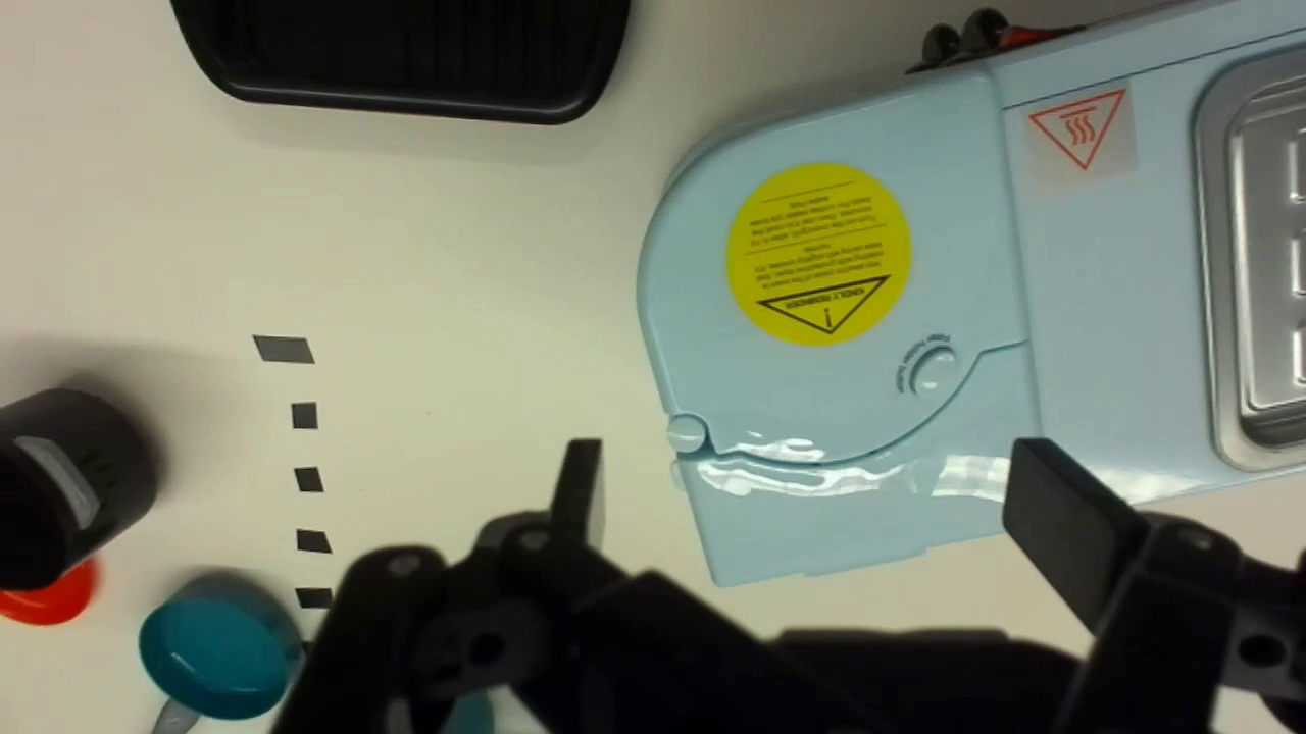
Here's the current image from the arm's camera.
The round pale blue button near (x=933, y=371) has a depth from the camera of 10.7 in.
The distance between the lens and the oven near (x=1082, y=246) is 10.3 in.
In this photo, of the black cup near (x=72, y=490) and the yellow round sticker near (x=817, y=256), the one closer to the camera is the yellow round sticker.
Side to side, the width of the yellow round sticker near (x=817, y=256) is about 2.5 in.
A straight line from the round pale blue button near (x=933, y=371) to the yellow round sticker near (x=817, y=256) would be 2.4 in long.
